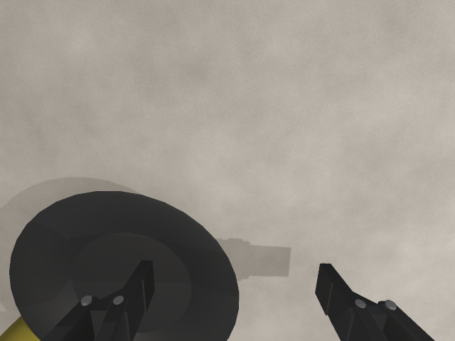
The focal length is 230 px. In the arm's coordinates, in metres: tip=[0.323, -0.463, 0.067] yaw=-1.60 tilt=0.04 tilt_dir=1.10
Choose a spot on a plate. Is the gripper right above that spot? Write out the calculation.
Plate: at (107, 255)
Spot straight below the gripper: (235, 260)
Offset right in the image ≈ -0.089 m
Offset up in the image ≈ 0.002 m
Image right, in the arm's axes = (cos(yaw), sin(yaw)) = (cos(-1.60), sin(-1.60)) = (-0.029, -1.000)
Image up, in the arm's axes = (-sin(yaw), cos(yaw)) = (1.000, -0.029)
Move = offset right × image right + offset up × image up = -0.089 × (-0.029, -1.000) + 0.002 × (1.000, -0.029) = (0.005, 0.089) m
Target = tip + move = (0.323, -0.463) + (0.005, 0.089) = (0.328, -0.374) m
Distance to move = √(0.005² + 0.089²) = 0.089 m
Lined up (within 0.02 m)? 0.089 ≥ 0.02, so no
